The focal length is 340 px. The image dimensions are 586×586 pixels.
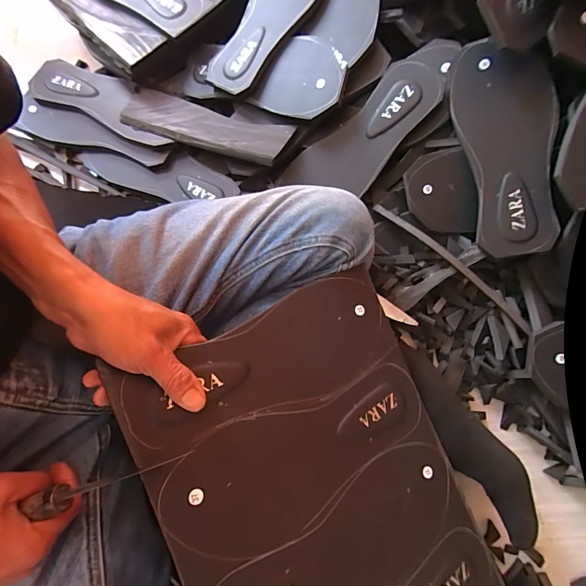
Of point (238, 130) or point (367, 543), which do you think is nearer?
point (367, 543)

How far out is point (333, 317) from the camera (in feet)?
1.10

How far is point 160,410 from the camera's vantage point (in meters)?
0.26

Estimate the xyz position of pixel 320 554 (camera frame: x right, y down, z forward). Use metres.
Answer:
(0.023, 0.214, 0.281)

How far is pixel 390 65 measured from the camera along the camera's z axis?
42.4cm

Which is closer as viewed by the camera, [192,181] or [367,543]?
[367,543]

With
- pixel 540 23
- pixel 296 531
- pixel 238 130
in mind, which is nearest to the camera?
pixel 296 531

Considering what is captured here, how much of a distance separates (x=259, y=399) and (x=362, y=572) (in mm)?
168

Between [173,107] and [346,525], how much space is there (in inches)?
21.64

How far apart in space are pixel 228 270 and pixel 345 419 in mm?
181

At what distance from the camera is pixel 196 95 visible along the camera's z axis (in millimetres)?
505

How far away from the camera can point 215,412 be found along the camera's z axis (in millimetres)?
276

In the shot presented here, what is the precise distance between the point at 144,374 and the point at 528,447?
450 millimetres

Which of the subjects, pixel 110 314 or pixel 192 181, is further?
pixel 192 181

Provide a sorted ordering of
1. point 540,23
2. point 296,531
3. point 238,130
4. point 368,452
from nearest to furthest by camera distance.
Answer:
point 296,531
point 368,452
point 540,23
point 238,130

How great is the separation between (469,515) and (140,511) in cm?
32.0

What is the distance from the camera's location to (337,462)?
303 millimetres

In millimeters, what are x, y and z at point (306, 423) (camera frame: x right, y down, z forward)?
(12, 115, 303)

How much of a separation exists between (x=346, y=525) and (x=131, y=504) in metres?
0.20

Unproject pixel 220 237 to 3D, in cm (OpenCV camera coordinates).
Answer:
(-7.3, -5.6, 34.7)

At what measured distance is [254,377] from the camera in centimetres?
29.6

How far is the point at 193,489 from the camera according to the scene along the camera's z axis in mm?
256

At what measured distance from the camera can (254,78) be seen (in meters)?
0.46
